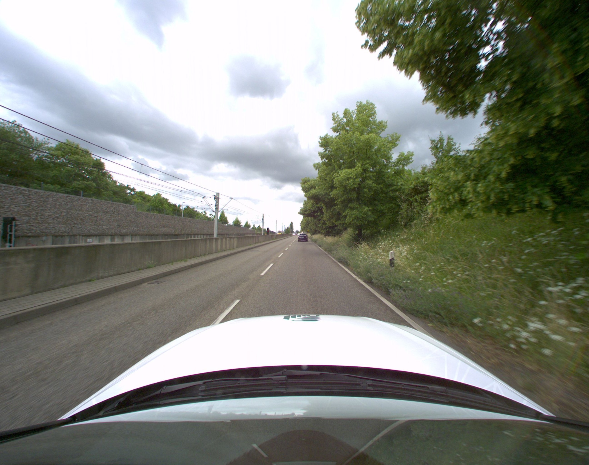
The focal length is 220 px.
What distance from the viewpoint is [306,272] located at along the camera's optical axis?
28.5 ft

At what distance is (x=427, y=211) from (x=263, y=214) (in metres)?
57.1

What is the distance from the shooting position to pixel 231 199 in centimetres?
2713

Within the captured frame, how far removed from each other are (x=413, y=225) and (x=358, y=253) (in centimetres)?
478

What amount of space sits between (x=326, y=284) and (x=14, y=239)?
15.8 meters

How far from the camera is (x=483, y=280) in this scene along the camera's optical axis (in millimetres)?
3990

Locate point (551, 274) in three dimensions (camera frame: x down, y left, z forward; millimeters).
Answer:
(766, -4549, 3963)

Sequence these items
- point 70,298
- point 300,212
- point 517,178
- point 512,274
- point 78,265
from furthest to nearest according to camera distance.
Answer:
point 300,212 > point 78,265 > point 70,298 > point 512,274 > point 517,178

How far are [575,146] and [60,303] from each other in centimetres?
958

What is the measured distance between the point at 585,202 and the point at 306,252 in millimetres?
15229

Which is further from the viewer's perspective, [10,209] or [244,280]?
[10,209]

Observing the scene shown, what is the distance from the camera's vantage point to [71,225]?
14.8m

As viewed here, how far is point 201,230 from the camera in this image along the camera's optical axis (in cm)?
3389

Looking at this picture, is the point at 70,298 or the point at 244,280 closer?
the point at 70,298

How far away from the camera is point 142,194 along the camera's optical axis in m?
65.0

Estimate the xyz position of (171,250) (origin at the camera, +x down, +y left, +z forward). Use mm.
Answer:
(864, 5734, 9928)

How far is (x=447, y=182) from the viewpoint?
4.15m

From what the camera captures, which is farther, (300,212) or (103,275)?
(300,212)

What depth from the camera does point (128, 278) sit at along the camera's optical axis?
21.9 feet

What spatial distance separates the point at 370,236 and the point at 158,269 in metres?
15.0

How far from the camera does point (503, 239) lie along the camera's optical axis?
252 inches

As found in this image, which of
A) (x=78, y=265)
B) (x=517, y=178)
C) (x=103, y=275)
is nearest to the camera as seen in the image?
(x=517, y=178)

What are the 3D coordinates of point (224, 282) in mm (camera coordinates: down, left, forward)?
(1583, 2311, 6874)
